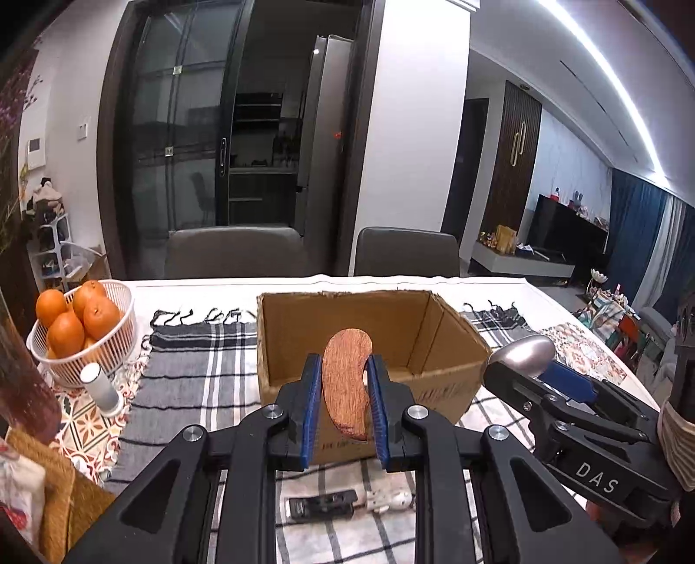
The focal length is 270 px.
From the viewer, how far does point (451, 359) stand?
1.037 feet

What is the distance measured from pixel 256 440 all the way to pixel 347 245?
1.518 meters

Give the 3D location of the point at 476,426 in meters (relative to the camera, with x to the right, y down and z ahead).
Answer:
(0.194, 0.194, 0.325)

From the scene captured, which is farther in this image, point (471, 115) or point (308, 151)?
point (471, 115)

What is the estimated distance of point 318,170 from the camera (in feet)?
4.889

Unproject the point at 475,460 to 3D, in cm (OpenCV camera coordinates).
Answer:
(3.8, 4.9, 6.0)

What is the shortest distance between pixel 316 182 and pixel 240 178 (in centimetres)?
187.5

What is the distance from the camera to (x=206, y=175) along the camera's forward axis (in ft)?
4.021

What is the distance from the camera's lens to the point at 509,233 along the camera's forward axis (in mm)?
2321

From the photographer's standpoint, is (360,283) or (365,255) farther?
(365,255)

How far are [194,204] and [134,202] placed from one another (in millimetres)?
425

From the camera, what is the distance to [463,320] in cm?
29.6

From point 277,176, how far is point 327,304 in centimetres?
312.5

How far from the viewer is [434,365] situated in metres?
0.354

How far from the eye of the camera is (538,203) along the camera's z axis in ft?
8.174

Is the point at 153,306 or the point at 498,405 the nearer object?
the point at 498,405

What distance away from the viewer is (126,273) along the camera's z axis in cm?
131.5

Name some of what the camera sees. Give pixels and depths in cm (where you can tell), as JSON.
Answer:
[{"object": "open cardboard box", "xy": [442, 382], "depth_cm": 22.4}, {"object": "small white cylinder", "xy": [101, 388]}, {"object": "woven basket", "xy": [52, 485]}]
